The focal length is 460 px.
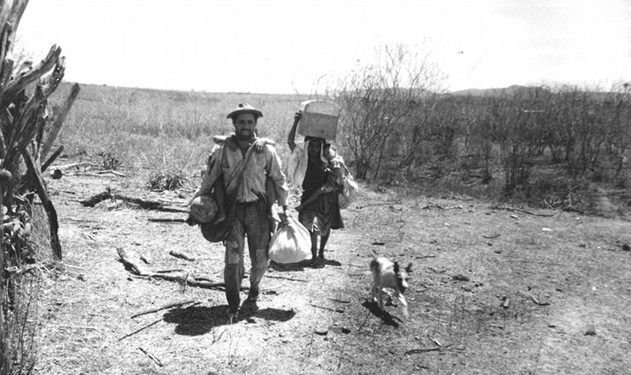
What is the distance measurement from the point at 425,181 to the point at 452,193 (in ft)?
10.0

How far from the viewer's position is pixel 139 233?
284 inches

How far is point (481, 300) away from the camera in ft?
18.5

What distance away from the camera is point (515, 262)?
7402 mm

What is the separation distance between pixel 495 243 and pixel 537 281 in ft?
6.95

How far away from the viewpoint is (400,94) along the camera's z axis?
15891 mm

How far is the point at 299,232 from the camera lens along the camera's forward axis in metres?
4.47

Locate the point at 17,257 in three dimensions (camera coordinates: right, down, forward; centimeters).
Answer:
(-292, 69, 447)

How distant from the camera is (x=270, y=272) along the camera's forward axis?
6.16m

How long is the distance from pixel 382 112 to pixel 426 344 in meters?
12.1

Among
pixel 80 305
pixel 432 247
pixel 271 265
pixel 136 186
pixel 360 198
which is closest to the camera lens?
pixel 80 305

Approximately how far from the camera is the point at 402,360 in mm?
4059

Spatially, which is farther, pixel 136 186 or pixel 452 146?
pixel 452 146

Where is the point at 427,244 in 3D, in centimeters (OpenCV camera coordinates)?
(202, 102, 824)

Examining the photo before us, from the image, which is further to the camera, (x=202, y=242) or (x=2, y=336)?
(x=202, y=242)

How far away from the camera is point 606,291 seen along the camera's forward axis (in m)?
6.28

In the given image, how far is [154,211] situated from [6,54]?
252 inches

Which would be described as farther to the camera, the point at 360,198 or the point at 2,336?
the point at 360,198

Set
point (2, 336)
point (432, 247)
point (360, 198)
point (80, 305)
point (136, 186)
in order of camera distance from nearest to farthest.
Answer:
point (2, 336)
point (80, 305)
point (432, 247)
point (136, 186)
point (360, 198)

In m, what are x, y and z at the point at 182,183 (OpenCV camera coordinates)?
(-3.19, -0.09, 10.92)

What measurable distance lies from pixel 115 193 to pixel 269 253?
6413 mm

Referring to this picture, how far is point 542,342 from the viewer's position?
14.9ft

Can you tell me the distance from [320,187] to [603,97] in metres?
13.5
